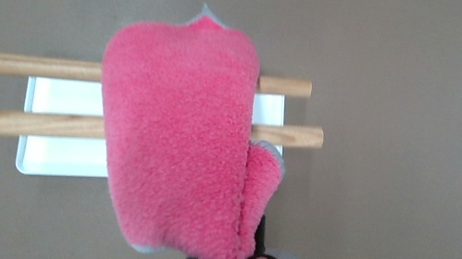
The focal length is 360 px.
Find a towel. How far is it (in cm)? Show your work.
Position in the image: (178, 137)
Edge pixels: (108, 173), (274, 152)
Span in pixels = √((274 − 108)² + (173 − 152)²) = 167 px
True span ≈ 6.6 cm
Distance from the camera = focal length × true span / span in pixels = 360 × 6.6 / 167 = 14.2 cm
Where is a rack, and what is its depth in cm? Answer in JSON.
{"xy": [289, 136], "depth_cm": 23.0}
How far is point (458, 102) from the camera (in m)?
0.410
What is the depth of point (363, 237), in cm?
36.2
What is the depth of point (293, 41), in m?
0.379
